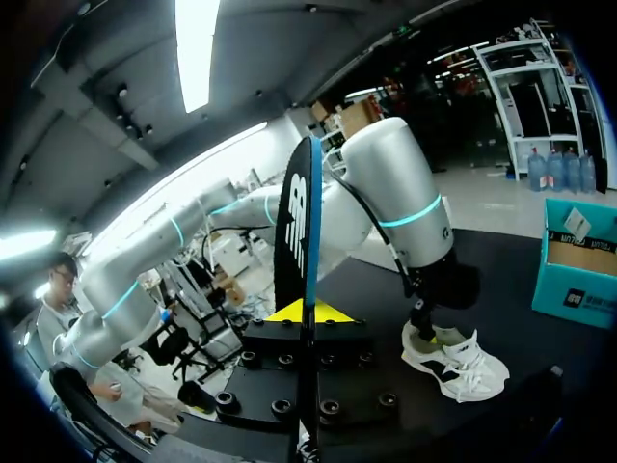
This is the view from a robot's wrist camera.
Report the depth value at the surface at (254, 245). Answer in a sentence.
The surface at (254, 245) sits 371 centimeters from the camera.
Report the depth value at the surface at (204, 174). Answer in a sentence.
The surface at (204, 174) sits 410 centimeters from the camera.
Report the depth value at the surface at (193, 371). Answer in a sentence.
The surface at (193, 371) sits 159 centimeters from the camera.
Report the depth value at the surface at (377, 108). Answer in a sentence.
The surface at (377, 108) sits 289 centimeters from the camera.
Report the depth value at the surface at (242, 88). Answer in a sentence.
The surface at (242, 88) sits 345 centimeters from the camera.
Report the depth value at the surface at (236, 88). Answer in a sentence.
The surface at (236, 88) sits 332 centimeters from the camera.
